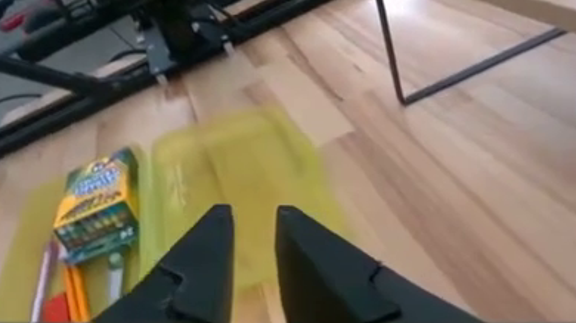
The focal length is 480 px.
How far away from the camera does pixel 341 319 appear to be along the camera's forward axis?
0.070m

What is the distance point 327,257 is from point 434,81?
42.6 centimetres

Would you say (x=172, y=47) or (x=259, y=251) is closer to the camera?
(x=259, y=251)

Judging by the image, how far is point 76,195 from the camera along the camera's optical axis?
43.4 centimetres

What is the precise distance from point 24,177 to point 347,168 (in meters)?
0.430

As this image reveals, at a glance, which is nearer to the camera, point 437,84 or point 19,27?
point 437,84

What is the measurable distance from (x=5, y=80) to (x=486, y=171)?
642 millimetres

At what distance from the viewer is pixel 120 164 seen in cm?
45.5

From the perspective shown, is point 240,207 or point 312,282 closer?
point 312,282

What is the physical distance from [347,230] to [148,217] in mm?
167

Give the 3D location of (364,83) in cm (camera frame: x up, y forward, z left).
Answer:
(8.2, 51.3, -7.7)

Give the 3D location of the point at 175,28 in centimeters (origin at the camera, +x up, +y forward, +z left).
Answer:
(18.9, 65.7, 16.0)

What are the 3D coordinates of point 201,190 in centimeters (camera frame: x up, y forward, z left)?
(-2.8, 44.6, 8.2)

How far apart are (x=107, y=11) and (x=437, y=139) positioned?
34.8 cm

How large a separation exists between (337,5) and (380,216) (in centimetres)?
42.1

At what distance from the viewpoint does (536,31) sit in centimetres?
49.0

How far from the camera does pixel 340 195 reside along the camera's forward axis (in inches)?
15.57

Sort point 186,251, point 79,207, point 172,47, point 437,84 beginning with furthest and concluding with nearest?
1. point 172,47
2. point 437,84
3. point 79,207
4. point 186,251

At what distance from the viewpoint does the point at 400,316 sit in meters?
0.063

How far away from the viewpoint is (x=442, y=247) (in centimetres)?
33.2

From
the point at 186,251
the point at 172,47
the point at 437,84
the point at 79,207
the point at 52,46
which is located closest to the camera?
the point at 186,251

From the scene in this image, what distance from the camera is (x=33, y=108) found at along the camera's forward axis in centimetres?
70.5

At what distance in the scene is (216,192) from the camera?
43.9 centimetres
